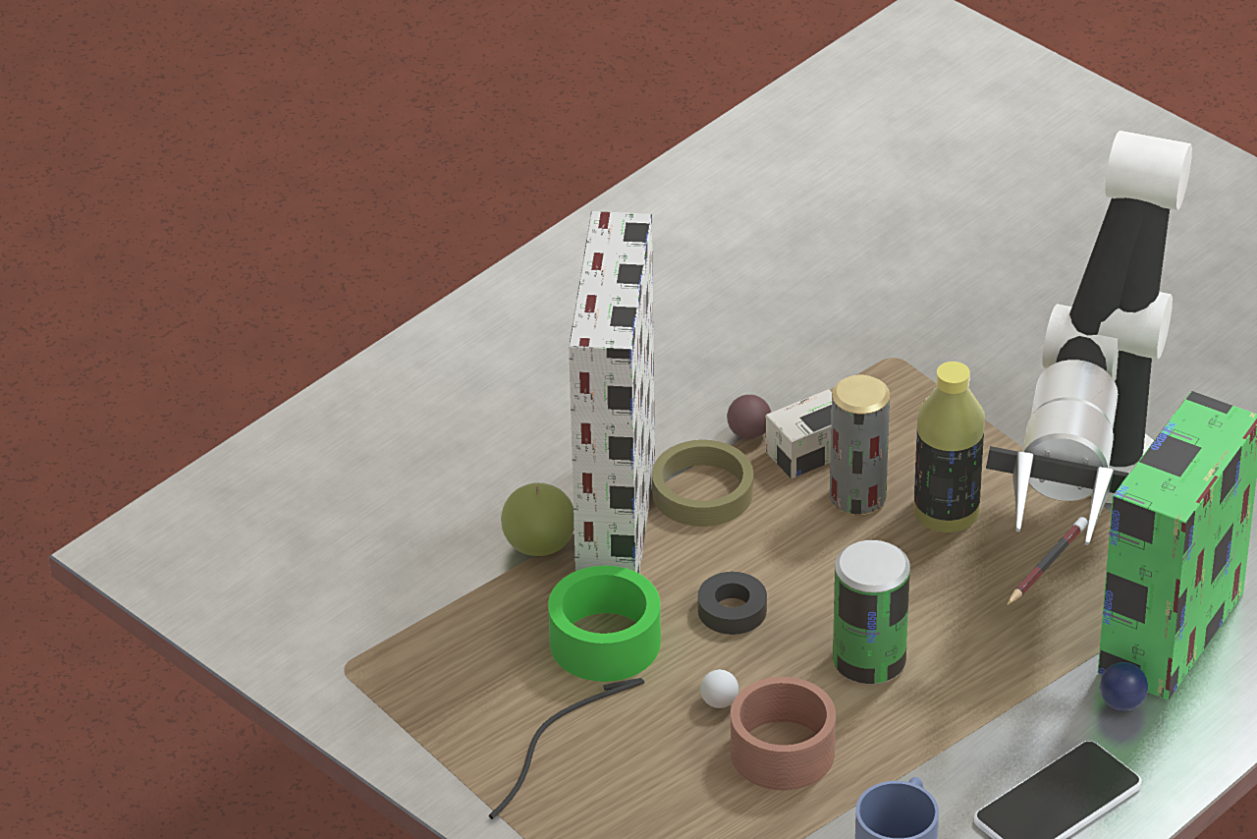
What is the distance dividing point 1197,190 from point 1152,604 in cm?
73.8

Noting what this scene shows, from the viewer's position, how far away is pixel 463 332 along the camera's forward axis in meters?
4.114

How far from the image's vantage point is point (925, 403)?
3825mm

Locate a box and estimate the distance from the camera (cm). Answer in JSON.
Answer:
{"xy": [613, 391], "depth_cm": 365.9}

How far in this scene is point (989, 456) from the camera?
3.683 m

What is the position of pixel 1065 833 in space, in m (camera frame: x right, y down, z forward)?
(0.375, 0.355, 3.590)

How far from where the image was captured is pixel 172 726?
15.074 ft

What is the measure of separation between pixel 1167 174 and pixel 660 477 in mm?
563

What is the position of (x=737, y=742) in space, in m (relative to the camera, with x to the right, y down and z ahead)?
(0.094, 0.280, 3.638)

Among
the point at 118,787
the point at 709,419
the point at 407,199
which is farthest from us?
the point at 407,199

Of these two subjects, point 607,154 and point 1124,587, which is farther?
point 607,154

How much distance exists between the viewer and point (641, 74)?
5482 mm

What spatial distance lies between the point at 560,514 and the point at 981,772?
1.532ft

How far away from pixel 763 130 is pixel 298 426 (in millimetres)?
648

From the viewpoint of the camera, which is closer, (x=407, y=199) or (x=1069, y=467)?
(x=1069, y=467)

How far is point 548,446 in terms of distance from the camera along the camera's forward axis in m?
3.985

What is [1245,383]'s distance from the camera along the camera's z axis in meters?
4.040

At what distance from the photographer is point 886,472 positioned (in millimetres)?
3889
